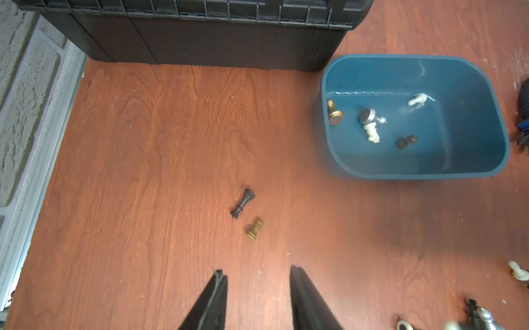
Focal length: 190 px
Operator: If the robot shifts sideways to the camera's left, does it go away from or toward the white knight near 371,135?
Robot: away from
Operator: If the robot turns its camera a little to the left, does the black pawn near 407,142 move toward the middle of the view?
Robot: no
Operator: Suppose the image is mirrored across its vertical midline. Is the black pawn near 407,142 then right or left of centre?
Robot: left
